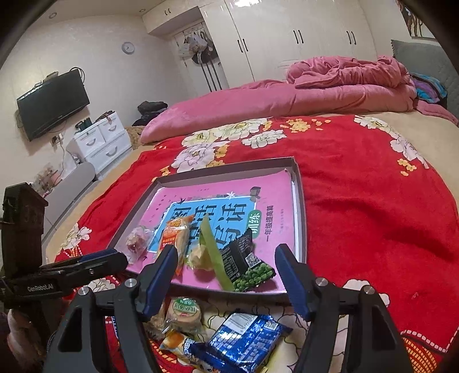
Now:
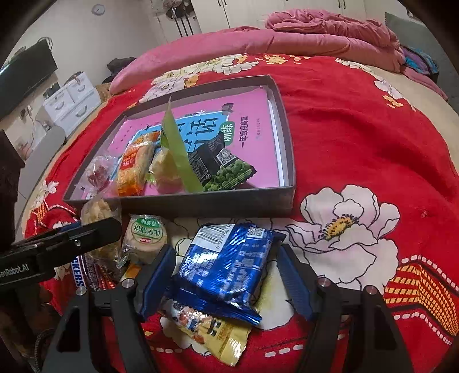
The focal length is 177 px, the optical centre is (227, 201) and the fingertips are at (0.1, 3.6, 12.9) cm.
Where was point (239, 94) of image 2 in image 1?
[265, 176]
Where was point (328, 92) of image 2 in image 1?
[347, 172]
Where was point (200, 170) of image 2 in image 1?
[232, 267]
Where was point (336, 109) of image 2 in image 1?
[352, 198]
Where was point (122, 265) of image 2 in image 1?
[165, 331]
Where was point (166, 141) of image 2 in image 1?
[202, 238]
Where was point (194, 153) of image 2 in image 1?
[227, 249]
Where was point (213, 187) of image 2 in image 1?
[241, 283]
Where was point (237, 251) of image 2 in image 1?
[254, 336]
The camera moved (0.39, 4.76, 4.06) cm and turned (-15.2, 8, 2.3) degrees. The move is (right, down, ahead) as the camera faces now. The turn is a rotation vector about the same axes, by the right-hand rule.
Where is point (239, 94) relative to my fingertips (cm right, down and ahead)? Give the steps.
Match in image 1: (265, 176)
Lens distortion: too large to triangulate
Depth by eye: about 24.6 cm
Right of the camera: about 1.8 cm
Down from the camera: about -17.0 cm
Offset = (right, down, depth) - fingertips = (1.8, -17.0, 24.6) - (0.1, 3.6, 12.9) = (1.7, -20.6, 11.7) cm
If I closed now, would that point be between the fingertips? no
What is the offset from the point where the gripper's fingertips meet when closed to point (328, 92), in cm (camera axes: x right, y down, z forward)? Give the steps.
Match in image 1: (347, 172)
Lens distortion: too large to triangulate
Depth by eye: about 19.6 cm
Right of the camera: about 15.3 cm
Down from the camera: about -16.4 cm
Offset = (right, down, depth) - fingertips = (15.3, -16.4, 19.6) - (0.1, 3.6, 12.9) = (15.2, -20.0, 6.7) cm
If I closed now, would that point be between the fingertips? no
